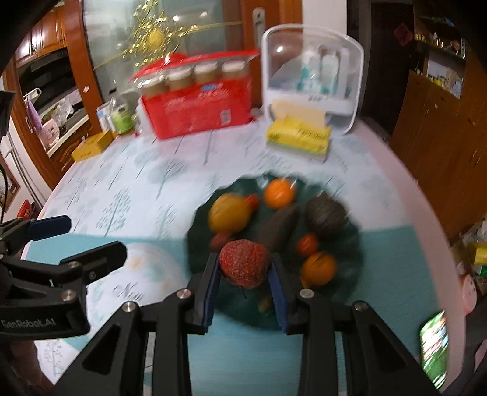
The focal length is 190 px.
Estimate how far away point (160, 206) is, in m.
0.31
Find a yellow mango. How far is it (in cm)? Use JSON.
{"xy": [228, 213], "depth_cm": 23.1}
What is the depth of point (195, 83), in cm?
36.9
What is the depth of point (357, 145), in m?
0.41
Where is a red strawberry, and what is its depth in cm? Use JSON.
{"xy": [245, 263], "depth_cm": 9.9}
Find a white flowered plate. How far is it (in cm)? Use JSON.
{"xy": [152, 268], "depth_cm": 23.8}
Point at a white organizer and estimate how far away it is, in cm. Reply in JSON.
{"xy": [313, 76], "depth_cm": 37.2}
